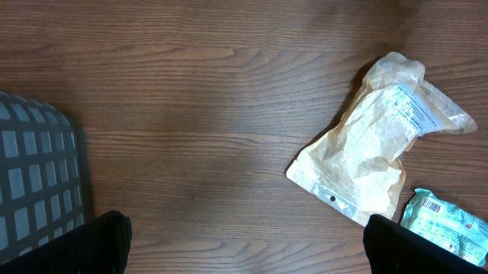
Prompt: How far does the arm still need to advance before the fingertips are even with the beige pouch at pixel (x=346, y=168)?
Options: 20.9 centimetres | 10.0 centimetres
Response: 20.9 centimetres

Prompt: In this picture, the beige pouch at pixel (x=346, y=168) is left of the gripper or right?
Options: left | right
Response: right

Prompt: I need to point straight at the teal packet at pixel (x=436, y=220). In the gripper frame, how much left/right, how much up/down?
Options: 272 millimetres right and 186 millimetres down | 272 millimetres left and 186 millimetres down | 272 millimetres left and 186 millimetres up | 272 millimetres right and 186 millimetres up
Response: 272 millimetres right and 186 millimetres down

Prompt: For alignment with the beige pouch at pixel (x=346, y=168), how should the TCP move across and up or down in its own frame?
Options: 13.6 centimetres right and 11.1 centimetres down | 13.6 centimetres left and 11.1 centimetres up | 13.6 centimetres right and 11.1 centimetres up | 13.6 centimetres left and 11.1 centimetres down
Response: 13.6 centimetres right and 11.1 centimetres down

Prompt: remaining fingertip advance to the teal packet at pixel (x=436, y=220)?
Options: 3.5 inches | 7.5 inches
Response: 7.5 inches

